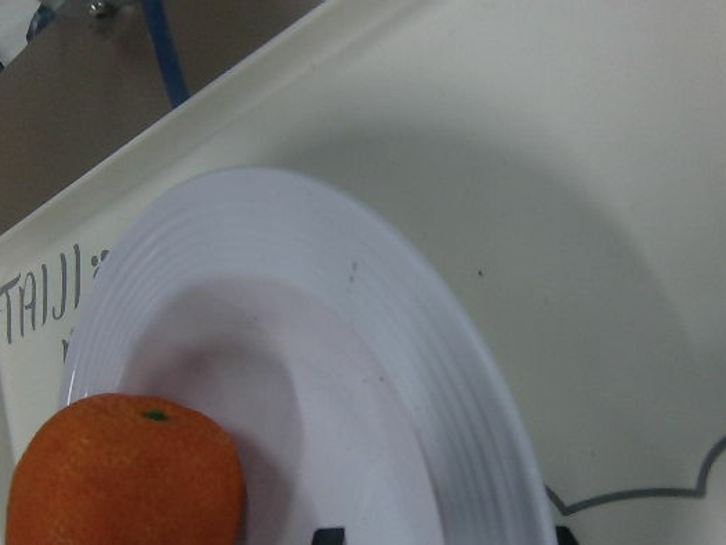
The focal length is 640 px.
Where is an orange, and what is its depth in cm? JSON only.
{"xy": [127, 494], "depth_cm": 21.8}
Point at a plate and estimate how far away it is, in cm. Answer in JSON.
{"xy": [259, 300], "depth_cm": 23.1}
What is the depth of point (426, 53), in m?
0.199
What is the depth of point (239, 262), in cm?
23.0
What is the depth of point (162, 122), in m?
0.251
